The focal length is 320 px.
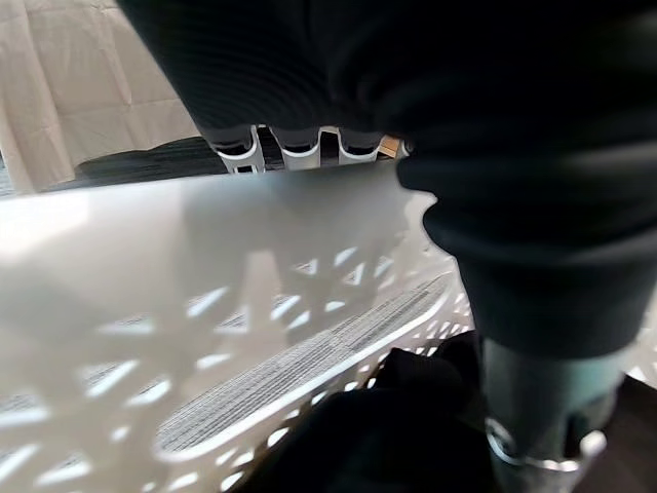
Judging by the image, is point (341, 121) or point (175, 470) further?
point (175, 470)

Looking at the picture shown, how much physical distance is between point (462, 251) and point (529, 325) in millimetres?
23

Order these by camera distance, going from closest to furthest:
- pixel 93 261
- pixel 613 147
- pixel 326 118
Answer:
1. pixel 613 147
2. pixel 326 118
3. pixel 93 261

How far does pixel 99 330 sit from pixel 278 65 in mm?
103

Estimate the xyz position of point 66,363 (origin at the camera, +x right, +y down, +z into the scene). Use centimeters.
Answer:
(-8.8, 3.2, 10.5)

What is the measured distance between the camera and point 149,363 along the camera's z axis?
12.1 cm

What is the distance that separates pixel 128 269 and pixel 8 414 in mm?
59

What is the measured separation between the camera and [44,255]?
9.5cm

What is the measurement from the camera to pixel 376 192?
0.12m

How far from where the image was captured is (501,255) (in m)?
0.07

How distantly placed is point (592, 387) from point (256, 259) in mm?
107

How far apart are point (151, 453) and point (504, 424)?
5.12 inches

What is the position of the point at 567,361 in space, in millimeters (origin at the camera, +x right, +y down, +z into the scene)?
(54, 22, 74)

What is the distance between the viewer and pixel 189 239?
0.369 ft

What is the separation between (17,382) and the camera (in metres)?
0.10

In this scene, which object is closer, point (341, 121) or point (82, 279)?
point (341, 121)

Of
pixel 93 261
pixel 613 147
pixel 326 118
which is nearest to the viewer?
pixel 613 147

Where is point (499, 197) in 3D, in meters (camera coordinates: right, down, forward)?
(0.031, -0.012, 0.060)

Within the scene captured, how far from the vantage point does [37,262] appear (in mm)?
94

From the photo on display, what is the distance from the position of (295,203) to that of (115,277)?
64 mm

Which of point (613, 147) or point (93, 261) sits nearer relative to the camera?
point (613, 147)

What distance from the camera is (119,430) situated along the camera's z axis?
0.12 m

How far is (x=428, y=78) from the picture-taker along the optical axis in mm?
54
